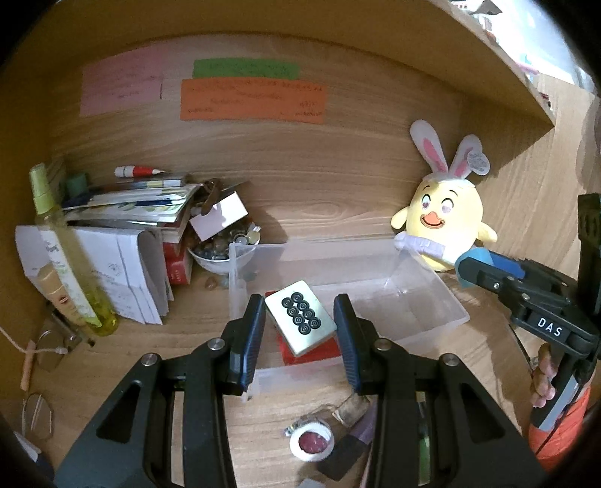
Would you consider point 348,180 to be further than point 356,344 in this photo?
Yes

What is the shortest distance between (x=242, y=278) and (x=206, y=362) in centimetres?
22.9

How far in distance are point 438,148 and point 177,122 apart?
0.433 metres

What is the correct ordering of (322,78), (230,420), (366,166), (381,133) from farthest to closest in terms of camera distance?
(366,166)
(381,133)
(322,78)
(230,420)

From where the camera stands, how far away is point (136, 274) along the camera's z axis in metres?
0.189

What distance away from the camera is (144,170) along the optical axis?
26.3 cm

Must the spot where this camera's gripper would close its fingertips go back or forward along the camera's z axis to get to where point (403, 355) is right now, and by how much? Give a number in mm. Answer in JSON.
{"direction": "back", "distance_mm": 65}

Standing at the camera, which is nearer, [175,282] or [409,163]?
[175,282]

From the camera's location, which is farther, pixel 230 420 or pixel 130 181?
pixel 130 181

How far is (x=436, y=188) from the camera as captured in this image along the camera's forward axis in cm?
34.0

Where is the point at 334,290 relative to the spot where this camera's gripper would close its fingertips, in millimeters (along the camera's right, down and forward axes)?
(51, 35, 201)

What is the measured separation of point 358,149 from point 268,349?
329mm

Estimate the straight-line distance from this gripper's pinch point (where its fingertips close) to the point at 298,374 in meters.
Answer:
0.076

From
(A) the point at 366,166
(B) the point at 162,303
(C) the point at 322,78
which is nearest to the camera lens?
(B) the point at 162,303

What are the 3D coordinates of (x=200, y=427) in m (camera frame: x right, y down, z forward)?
(-0.025, 0.045, 0.039)

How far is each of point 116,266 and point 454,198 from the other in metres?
0.477

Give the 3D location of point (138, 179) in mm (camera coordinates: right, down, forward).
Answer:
(-230, -90, 261)

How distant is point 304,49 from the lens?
24.0 cm

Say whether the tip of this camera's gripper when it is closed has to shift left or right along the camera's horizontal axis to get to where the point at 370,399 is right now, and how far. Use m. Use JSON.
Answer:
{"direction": "right", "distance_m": 0.076}

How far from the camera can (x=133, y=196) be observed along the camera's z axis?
211 millimetres

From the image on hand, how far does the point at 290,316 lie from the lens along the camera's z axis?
11.3 cm

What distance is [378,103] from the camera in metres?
0.312

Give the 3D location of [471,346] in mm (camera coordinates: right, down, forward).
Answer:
(257, 156, 250)

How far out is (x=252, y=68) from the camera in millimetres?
242

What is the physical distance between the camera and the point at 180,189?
0.240 metres

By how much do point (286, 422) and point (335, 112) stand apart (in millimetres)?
403

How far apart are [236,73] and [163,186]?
18.2cm
